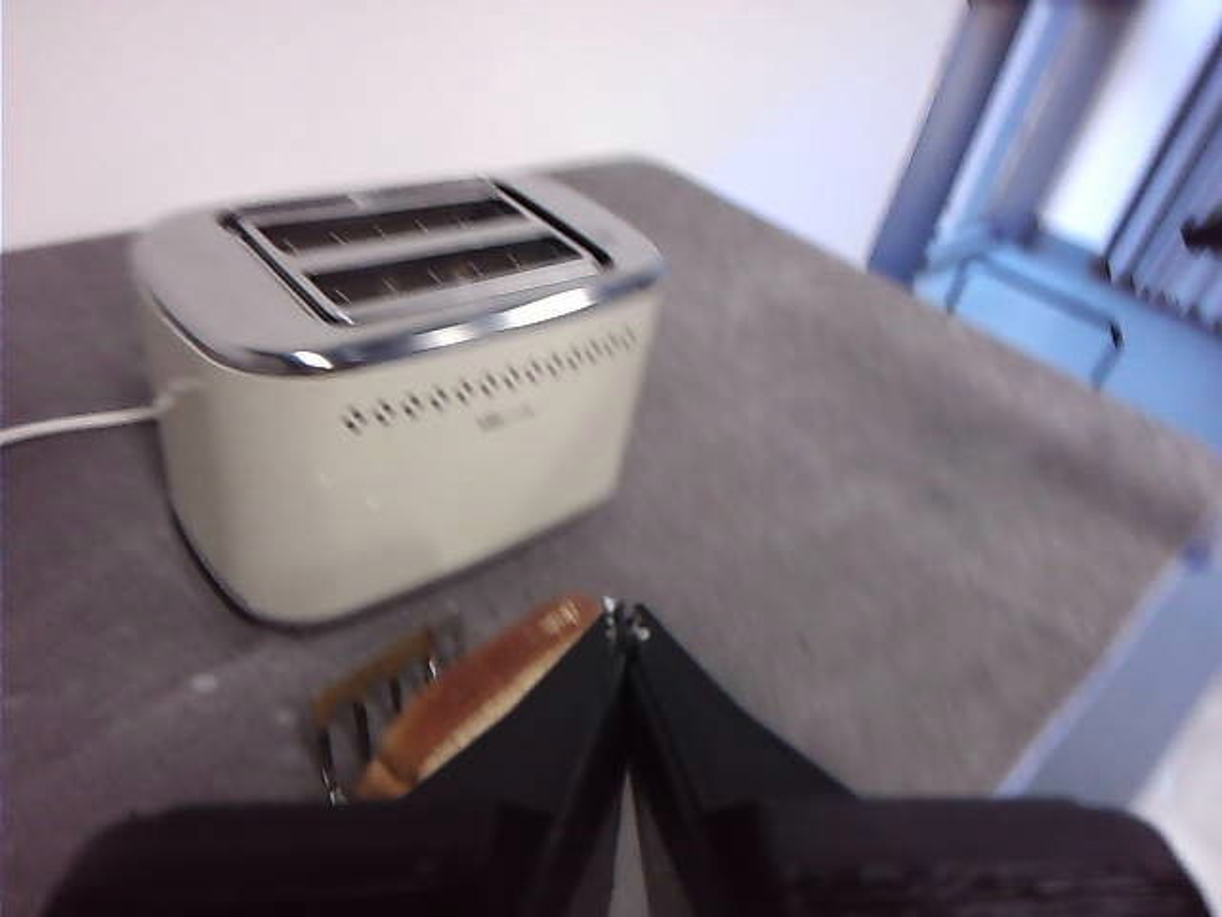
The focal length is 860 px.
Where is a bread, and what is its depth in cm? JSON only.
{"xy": [455, 707], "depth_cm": 28.7}
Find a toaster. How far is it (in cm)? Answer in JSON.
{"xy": [396, 373], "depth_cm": 36.8}
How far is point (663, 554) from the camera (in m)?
0.553
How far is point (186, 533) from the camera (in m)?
0.471
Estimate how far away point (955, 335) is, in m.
0.877
